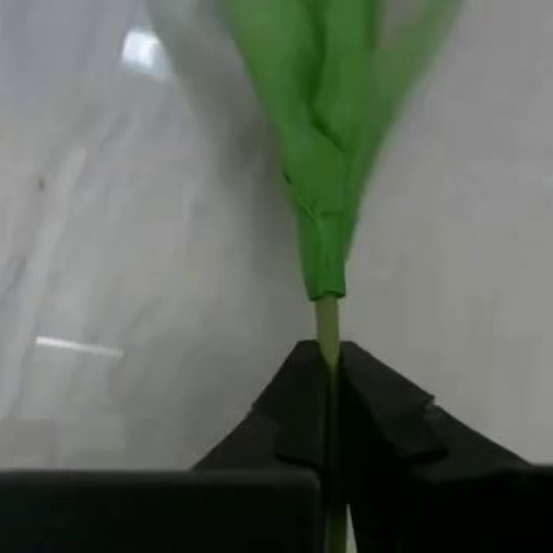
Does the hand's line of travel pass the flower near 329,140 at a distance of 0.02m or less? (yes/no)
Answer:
No.
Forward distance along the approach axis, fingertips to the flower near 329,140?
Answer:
0.7in.
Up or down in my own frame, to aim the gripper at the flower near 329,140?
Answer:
Up.
